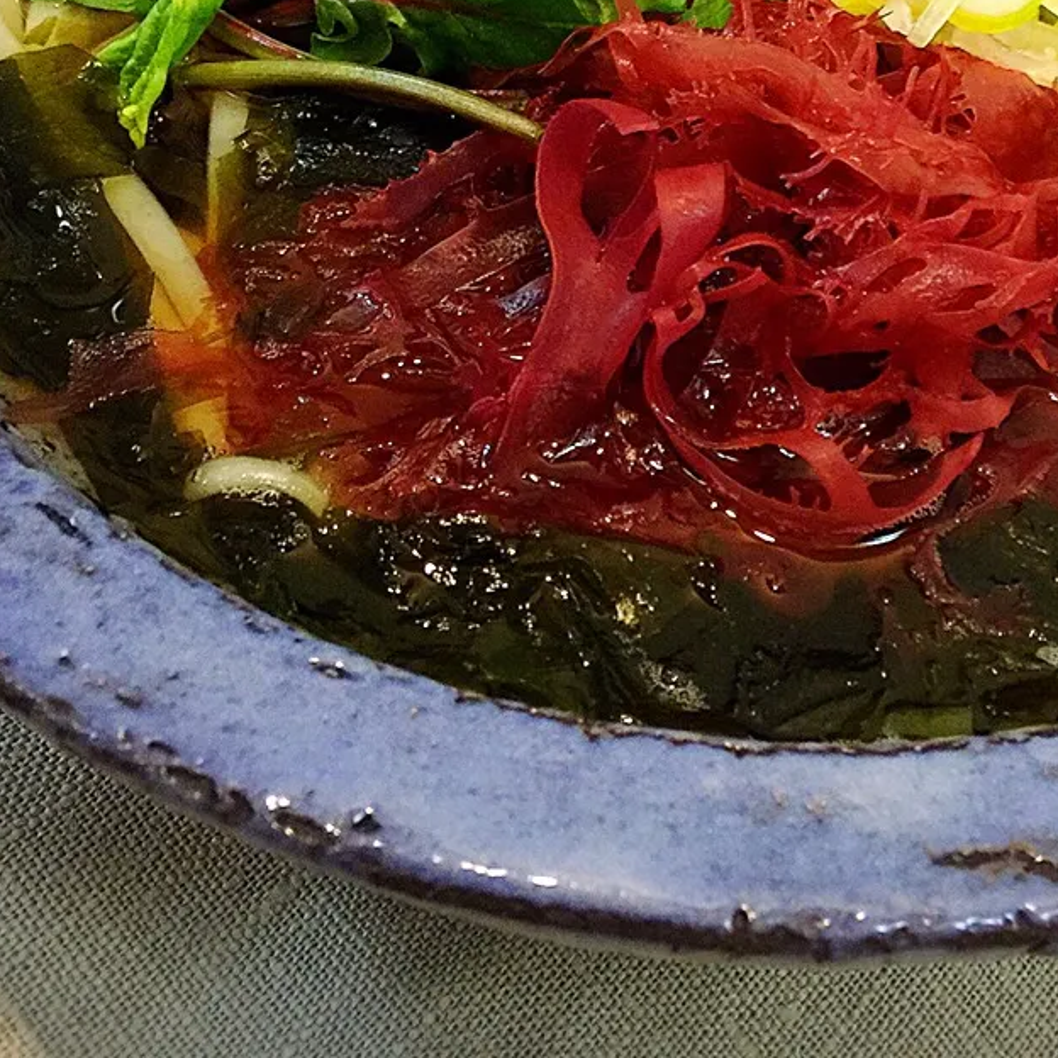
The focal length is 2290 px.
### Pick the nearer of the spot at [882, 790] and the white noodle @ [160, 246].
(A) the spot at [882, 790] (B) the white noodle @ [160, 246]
A

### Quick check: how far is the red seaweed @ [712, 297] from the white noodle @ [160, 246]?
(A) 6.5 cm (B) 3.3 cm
A

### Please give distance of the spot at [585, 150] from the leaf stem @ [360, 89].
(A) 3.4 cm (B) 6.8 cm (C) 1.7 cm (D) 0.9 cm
A

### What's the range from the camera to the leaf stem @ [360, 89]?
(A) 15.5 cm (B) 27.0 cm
B

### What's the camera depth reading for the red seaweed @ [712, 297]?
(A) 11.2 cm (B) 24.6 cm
B

